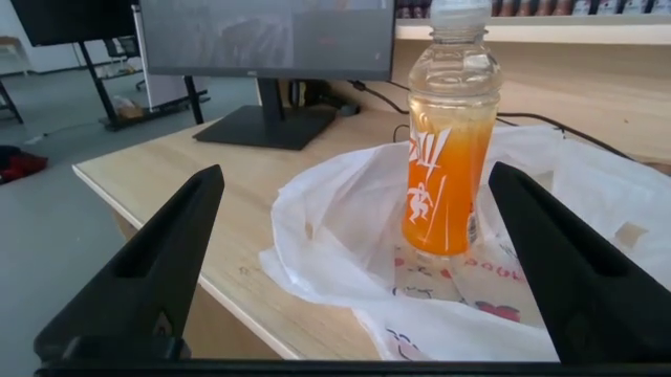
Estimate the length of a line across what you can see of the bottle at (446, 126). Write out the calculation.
Real size: about 6.0 cm
Endpoints: (411, 125), (491, 129)
Size in pixels = sqrt((491 - 411)^2 + (129 - 125)^2) = 80 px
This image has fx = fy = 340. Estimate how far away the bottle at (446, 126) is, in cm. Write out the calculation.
Depth = focal length * real size / size in pixels = 340 * 6.0 / 80 = 25.5 cm
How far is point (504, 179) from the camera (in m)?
0.108
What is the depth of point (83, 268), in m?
1.630
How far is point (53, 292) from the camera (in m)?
1.520
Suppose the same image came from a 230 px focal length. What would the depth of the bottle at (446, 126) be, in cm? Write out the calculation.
Depth = focal length * real size / size in pixels = 230 * 6.0 / 80 = 17.2 cm
